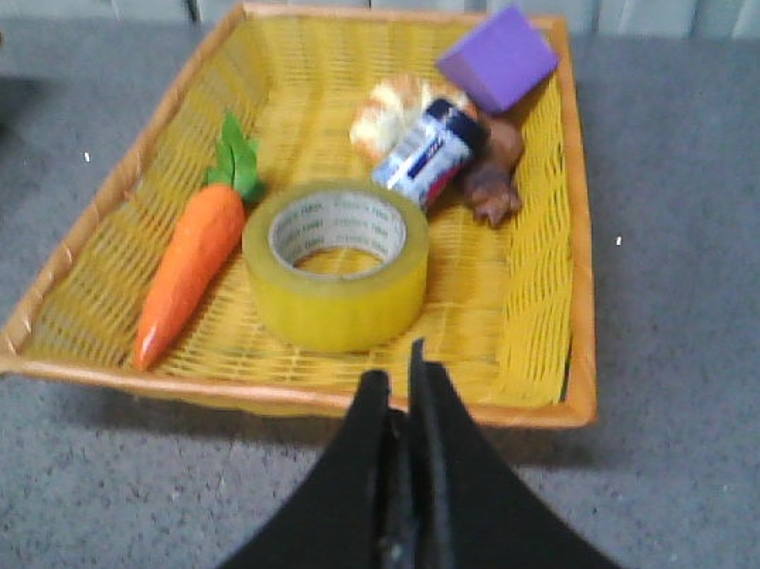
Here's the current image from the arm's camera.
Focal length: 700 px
Tell me whether the orange toy carrot at (191,269) is left or right of the end effector. Reply in plain English.
Horizontally, the orange toy carrot at (191,269) is offset from the gripper to the left.

gripper pushed 40 cm where it points... still short of the orange toy carrot at (191,269)? (yes/no)
no

